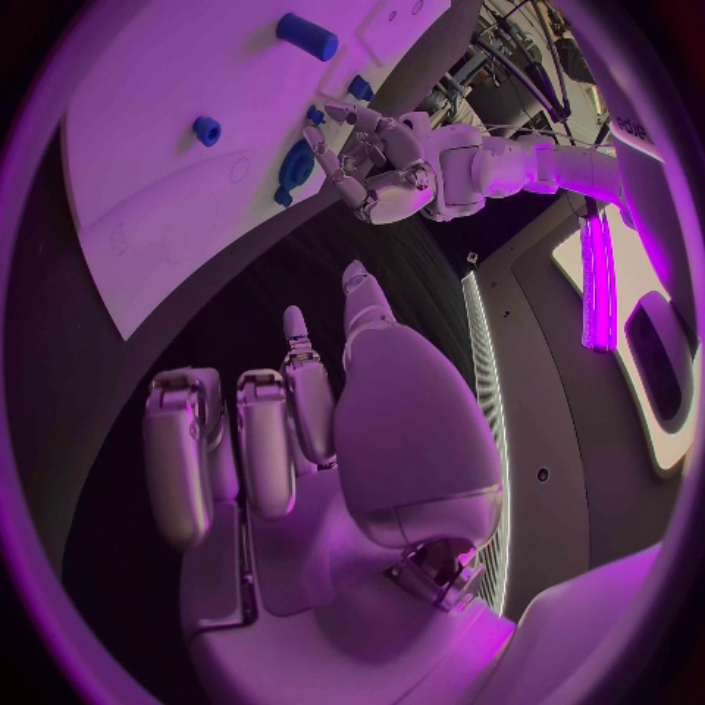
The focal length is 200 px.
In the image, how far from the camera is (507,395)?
156.1 centimetres

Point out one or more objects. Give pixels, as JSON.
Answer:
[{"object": "board", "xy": [176, 176]}]

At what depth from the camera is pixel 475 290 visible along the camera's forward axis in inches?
96.17

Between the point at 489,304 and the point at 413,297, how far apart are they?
5.278 ft

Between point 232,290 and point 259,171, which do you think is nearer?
point 259,171

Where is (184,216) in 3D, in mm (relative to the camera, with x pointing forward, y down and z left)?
(119, -92, 139)

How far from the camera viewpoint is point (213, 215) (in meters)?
0.155

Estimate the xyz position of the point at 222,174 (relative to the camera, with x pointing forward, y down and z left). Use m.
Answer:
(0.128, -0.126, 0.111)

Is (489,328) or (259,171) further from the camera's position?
(489,328)

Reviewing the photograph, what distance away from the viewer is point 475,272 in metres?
2.591

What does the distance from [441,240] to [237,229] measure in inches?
118.65

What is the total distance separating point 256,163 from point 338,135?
0.178 metres

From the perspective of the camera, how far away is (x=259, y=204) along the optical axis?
0.217 metres

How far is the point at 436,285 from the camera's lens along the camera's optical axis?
1.826 metres

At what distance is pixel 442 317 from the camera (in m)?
1.651

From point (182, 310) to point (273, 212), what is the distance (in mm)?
178

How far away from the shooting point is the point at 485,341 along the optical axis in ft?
6.619

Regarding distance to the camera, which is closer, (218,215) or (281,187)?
(218,215)
